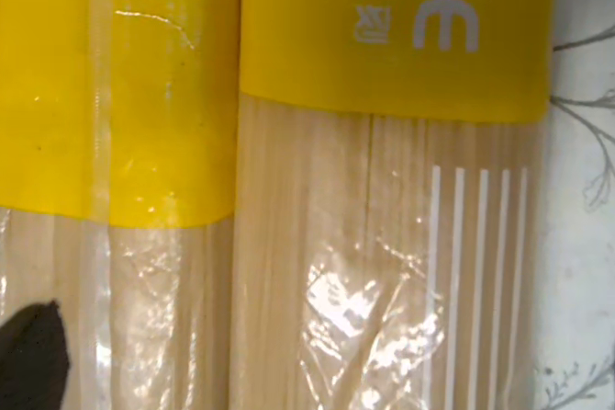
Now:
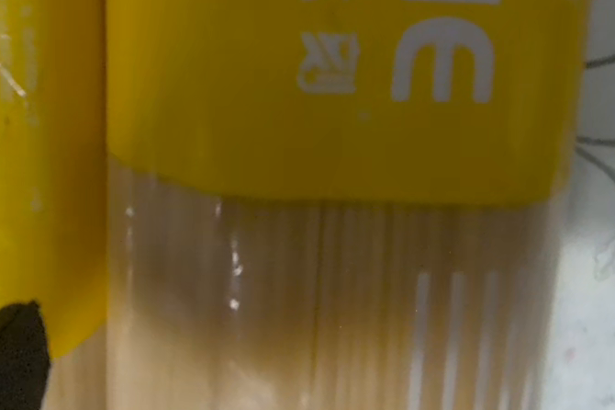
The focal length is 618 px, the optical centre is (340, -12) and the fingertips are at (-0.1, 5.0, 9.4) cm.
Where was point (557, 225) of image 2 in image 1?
[548, 162]
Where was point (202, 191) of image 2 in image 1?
[293, 105]
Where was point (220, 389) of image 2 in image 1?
[305, 240]
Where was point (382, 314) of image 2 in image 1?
[411, 192]
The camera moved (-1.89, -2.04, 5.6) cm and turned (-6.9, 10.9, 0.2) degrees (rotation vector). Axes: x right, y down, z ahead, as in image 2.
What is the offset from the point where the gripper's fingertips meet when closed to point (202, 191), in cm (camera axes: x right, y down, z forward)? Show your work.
Same point in image 1: (293, 105)
Lens distortion: small
Corrected for the turn = (293, 105) rotated by (6.9, -10.9, -0.2) degrees = (173, 32)
Disparity in y = 32 - 191 = -159 px
Pixels from centre = 32 - (-12) = 44 px
Depth = (focal length · move down - pixels from centre · move ahead) / disparity = (618 · (-2.04) - 44 · 5.6) / (-159) = (-1260.72 - 246.4) / (-159) = -1507.12 / (-159) = 9.5 cm
Right of the camera ≈ -2.1 cm
Down from the camera ≈ 2.9 cm
Offset = (right, down, depth) - fingertips = (-2.1, 2.9, 9.5) - (-0.1, 5.0, 9.4) = (-2.0, -2.1, 0.1) cm
Between the fingers? no
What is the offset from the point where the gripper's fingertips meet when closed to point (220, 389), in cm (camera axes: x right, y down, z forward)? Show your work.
Same point in image 1: (305, 240)
Lens distortion: small
Corrected for the turn = (305, 240) rotated by (6.9, -10.9, -0.2) degrees = (189, 163)
Disparity in y = 163 - 389 = -226 px
Pixels from centre = 163 - (-12) = 175 px
Depth = (focal length · move down - pixels from centre · move ahead) / disparity = (618 · (-2.04) - 175 · 5.6) / (-226) = (-1260.72 - 980) / (-226) = -2240.72 / (-226) = 9.9 cm
Right of the camera ≈ -1.9 cm
Down from the camera ≈ 6.0 cm
Offset = (right, down, depth) - fingertips = (-1.9, 6.0, 9.9) - (-0.1, 5.0, 9.4) = (-1.8, 1.0, 0.5) cm
Between the fingers? maybe
